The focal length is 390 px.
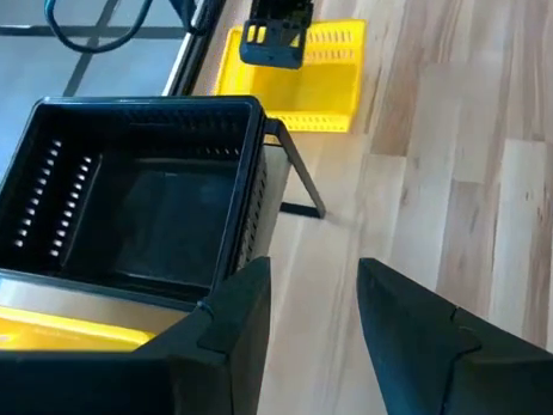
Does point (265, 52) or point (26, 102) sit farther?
point (26, 102)

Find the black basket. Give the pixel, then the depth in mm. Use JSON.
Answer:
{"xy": [128, 212], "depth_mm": 275}

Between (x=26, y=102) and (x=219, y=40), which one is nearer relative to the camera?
(x=219, y=40)

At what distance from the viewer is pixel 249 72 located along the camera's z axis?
471 millimetres

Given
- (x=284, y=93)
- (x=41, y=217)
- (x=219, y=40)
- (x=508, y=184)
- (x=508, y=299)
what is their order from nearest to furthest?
(x=41, y=217), (x=508, y=299), (x=508, y=184), (x=284, y=93), (x=219, y=40)

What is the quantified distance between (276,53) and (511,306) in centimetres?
30.1

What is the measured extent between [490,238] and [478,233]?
11 millimetres

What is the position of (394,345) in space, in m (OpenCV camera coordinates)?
(0.025, 0.029, 0.079)

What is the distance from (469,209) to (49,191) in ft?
1.150

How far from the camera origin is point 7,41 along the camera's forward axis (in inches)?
87.16

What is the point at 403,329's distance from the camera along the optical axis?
7.5 cm

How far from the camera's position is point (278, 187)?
259 mm

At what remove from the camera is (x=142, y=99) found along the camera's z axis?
24.2 cm

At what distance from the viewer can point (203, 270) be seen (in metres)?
0.244

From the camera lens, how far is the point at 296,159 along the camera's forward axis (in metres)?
0.278

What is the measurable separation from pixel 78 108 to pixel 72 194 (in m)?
0.060

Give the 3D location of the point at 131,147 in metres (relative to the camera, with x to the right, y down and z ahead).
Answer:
(-0.104, -0.043, 0.281)

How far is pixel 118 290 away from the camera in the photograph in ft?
0.685
